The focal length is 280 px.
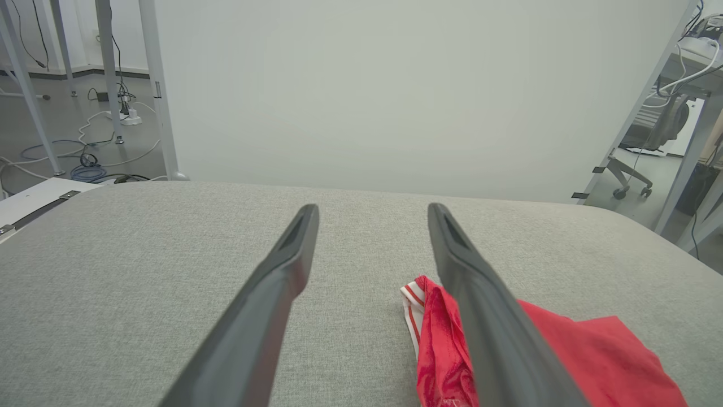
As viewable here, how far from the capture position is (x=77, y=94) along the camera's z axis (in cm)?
191.4

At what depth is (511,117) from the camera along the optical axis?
0.705 metres

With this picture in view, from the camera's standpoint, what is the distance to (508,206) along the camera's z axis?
0.535 m

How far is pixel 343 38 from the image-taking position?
571 millimetres

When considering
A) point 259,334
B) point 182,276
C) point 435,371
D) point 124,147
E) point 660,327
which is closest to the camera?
point 259,334

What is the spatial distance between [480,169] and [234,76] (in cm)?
66.3

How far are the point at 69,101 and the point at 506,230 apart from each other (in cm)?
267.6

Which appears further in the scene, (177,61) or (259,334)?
(177,61)

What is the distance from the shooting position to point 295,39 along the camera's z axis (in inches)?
22.13

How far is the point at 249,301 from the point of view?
6.7cm

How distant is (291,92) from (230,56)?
14.0 cm

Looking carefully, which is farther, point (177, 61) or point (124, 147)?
point (124, 147)

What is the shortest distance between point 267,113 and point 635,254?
29.57 inches

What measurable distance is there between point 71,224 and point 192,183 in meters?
0.158

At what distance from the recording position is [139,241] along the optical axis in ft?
0.985

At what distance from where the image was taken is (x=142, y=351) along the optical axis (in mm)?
204

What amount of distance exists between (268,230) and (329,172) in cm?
39.7

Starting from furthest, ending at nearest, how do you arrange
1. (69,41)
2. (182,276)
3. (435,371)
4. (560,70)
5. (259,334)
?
(69,41) > (560,70) > (182,276) > (435,371) > (259,334)

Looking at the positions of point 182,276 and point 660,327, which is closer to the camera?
point 182,276

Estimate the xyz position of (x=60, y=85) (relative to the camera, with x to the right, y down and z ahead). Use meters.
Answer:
(-2.401, -0.863, 2.060)

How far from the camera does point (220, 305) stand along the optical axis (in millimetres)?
247

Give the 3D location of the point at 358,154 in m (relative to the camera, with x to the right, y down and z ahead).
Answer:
(-0.006, -0.102, 0.709)

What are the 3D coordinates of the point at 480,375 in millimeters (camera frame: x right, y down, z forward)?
(28, 42, 62)
